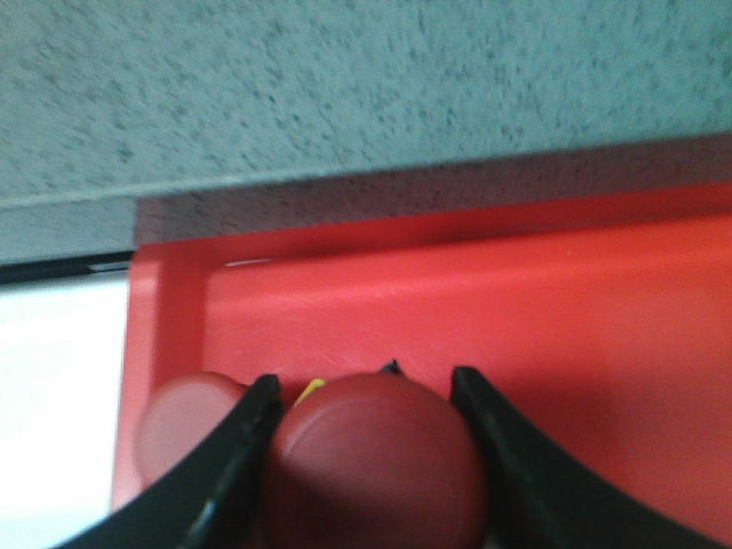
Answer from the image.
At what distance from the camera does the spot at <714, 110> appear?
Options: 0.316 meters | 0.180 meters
0.180 meters
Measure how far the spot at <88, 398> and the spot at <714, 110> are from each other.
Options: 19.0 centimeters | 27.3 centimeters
27.3 centimeters
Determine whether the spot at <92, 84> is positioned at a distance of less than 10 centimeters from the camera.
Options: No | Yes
No
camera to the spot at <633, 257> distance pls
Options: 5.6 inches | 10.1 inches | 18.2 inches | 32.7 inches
10.1 inches
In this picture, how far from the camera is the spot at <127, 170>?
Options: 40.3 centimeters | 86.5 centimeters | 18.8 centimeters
18.8 centimeters
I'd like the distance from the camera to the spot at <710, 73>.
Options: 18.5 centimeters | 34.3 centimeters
18.5 centimeters
